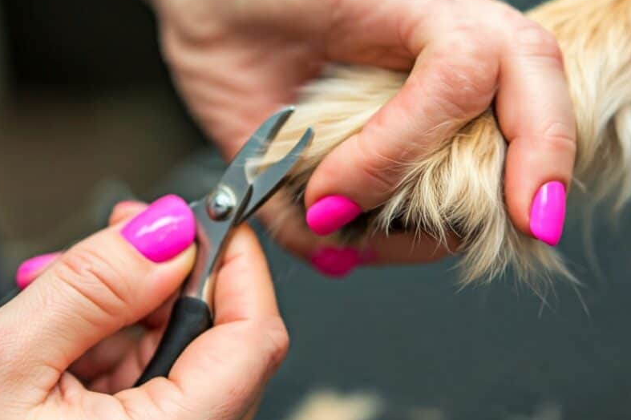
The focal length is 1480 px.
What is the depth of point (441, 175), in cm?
36.7
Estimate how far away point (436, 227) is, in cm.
36.6
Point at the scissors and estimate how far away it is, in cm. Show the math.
Position in the image: (219, 232)
Endpoints: (140, 385), (288, 107)
Apparent size = sqrt((288 - 140)^2 + (385 - 107)^2) = 315 px
Actual size: about 8.0 cm
Distance = focal length * actual size / apparent size = 1480 * 8.0 / 315 = 37.6 cm
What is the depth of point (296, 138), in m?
0.38
